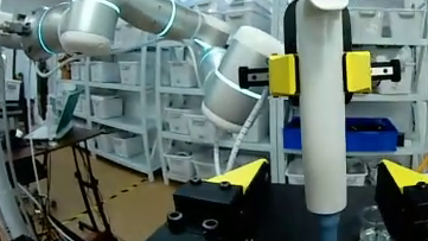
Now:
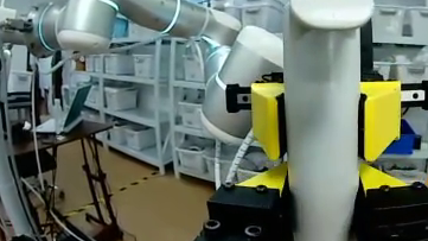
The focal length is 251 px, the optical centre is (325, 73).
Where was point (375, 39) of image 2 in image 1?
[354, 40]
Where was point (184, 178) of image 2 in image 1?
[173, 184]
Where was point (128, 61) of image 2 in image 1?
[114, 68]
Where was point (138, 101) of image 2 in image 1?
[123, 109]
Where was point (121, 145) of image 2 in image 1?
[109, 153]
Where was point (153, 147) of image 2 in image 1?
[141, 154]
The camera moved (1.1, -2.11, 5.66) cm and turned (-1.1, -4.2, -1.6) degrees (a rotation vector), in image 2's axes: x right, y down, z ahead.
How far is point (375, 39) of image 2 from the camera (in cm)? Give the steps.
Same point in image 1: (354, 40)
Lens distortion: small
With the camera's turn undone = (354, 40) rotated by (1.1, 4.2, 1.6) degrees = (374, 36)
Shift in y = 36 − 39 = -3 px, too small to triangulate
Depth ≈ 177.3 cm
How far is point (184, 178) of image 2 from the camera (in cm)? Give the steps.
Same point in image 1: (173, 184)
Lens distortion: too large to triangulate
Depth ≈ 199.9 cm
